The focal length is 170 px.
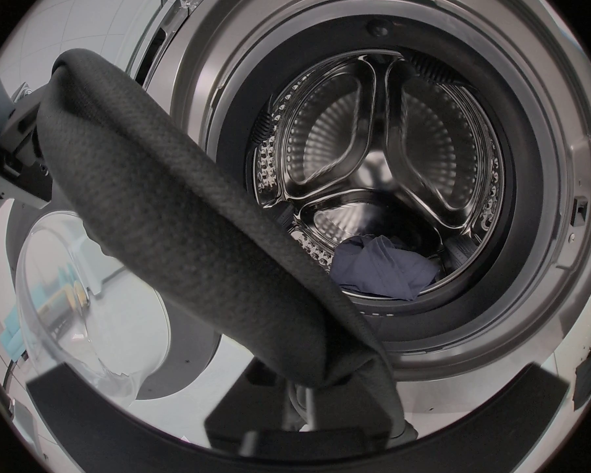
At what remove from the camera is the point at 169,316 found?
194 millimetres

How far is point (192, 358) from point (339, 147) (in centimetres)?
50.2

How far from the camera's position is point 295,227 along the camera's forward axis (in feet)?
1.612

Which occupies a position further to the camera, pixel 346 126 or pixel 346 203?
pixel 346 203

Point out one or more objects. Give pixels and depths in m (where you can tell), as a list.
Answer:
- dark blue garment (379,267): 0.233 m
- cloth (177,216)

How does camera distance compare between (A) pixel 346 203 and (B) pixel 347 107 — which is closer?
(B) pixel 347 107

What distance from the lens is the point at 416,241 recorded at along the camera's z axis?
36.8 cm

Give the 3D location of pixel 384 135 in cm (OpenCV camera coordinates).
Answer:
(17.9, -20.0, 28.3)

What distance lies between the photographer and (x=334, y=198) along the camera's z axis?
417 millimetres

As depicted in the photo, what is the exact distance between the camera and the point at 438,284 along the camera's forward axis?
6.83 inches

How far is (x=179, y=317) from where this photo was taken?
20.0cm

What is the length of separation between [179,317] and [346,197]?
41.0 centimetres

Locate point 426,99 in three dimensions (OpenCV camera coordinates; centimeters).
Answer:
(26.2, -26.9, 22.3)

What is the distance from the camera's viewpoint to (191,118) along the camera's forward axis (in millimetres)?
141

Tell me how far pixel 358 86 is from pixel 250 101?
30.6 cm

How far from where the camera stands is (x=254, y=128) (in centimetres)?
16.6

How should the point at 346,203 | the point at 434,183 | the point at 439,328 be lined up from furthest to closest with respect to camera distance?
the point at 346,203 → the point at 434,183 → the point at 439,328

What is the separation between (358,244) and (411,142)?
0.775 ft
